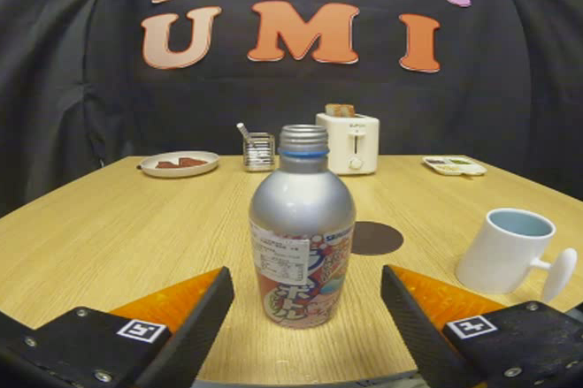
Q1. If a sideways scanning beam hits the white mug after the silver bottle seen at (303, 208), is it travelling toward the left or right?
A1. right

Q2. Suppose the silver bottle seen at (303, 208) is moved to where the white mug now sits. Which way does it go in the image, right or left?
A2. right

